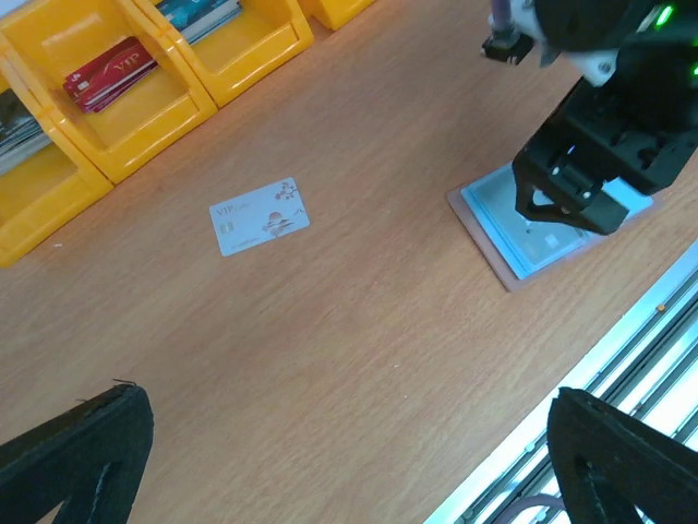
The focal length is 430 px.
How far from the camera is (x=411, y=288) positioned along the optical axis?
14.54 inches

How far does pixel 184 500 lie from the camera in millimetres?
330

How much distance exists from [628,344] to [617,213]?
166mm

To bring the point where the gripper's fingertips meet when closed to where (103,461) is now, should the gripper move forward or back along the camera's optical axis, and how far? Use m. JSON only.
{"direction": "back", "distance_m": 0.018}

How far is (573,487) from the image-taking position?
8.3 centimetres

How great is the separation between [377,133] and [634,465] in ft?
1.258

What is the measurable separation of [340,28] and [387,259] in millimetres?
265

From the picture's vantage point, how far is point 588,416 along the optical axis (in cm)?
7.8

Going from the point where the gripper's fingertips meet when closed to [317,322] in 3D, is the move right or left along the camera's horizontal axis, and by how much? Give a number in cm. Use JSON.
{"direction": "left", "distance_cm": 2.4}

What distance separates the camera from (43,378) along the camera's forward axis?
0.367 metres

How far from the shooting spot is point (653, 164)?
20.9cm

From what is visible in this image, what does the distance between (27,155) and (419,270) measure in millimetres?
404

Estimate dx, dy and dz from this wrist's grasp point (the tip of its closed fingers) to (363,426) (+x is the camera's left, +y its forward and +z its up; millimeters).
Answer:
(-14, 243, -99)

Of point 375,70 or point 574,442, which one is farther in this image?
point 375,70

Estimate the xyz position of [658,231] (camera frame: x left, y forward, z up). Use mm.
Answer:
(-273, 370, 24)

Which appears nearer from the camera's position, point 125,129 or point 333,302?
point 333,302

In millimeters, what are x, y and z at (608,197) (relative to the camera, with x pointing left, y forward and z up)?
(-145, 234, 34)

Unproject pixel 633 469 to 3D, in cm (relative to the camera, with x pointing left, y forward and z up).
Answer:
(-4.5, 6.7, -3.3)

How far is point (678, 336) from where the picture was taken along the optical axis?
0.343 meters

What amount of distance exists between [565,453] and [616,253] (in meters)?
0.341

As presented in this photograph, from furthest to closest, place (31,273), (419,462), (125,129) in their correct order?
(125,129)
(31,273)
(419,462)

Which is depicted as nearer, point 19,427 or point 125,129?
point 19,427

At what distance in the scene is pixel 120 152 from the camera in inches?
15.14

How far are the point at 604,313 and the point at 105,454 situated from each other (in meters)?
0.378

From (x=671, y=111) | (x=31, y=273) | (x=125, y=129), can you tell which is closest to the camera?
(x=671, y=111)

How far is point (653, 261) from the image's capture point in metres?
0.362

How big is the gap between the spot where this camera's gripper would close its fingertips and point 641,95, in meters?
0.210
